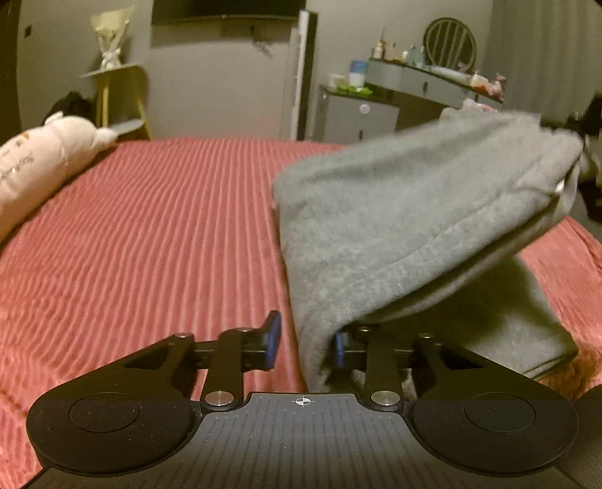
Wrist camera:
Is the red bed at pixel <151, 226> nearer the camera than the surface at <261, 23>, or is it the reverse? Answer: the red bed at pixel <151, 226>
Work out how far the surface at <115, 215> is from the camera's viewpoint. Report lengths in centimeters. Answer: around 33.0 centimeters
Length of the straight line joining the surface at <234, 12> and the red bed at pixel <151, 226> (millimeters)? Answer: around 1729 millimeters
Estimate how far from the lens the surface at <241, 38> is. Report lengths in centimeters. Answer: around 143.3 centimeters
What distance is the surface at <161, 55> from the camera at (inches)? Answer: around 55.3 inches
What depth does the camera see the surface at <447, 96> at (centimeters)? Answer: around 133.2 centimeters
